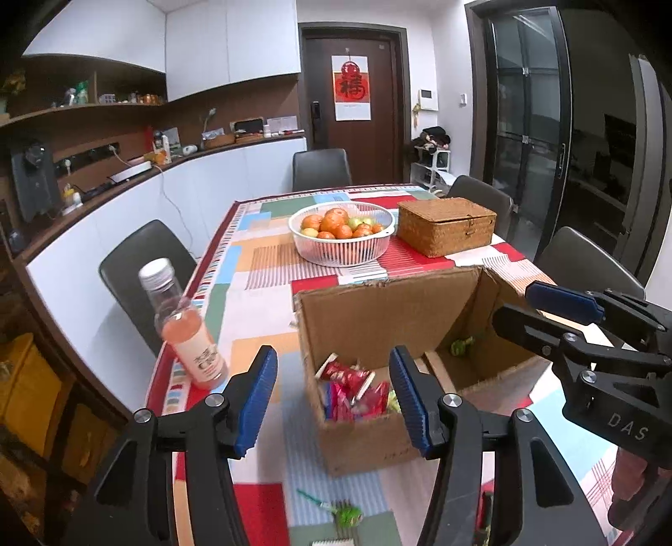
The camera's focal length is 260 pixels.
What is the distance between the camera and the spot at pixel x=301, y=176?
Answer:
approximately 1558 mm
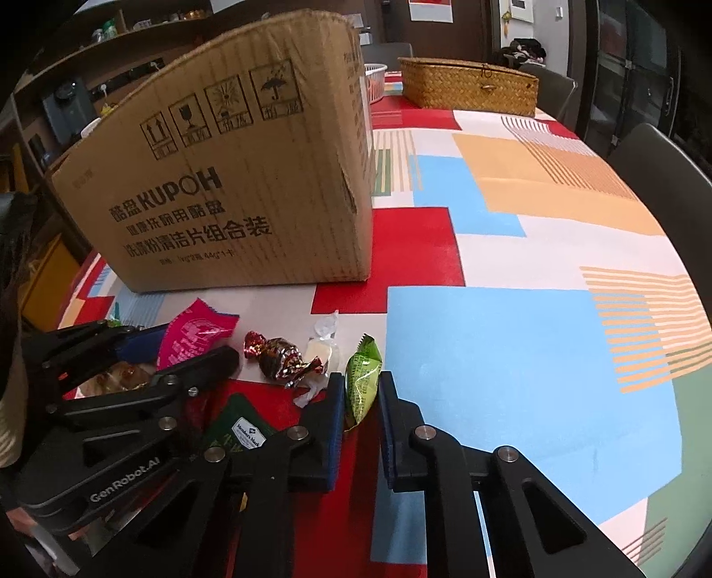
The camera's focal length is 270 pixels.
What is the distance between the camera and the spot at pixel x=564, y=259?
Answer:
approximately 164 mm
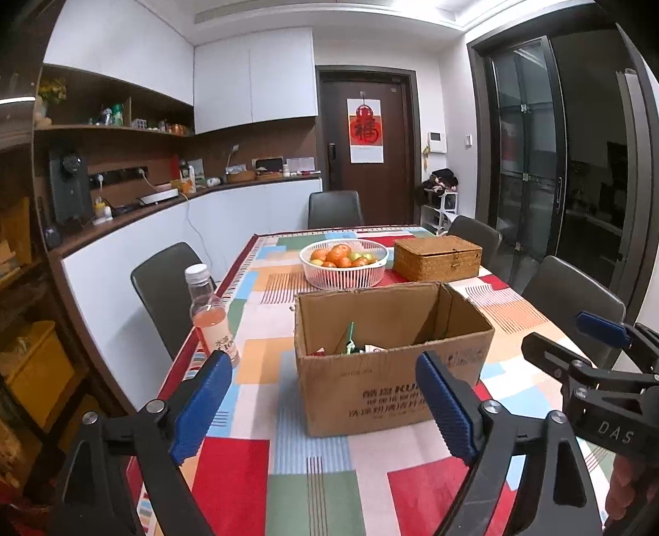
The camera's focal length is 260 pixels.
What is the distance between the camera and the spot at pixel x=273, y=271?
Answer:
approximately 835 mm
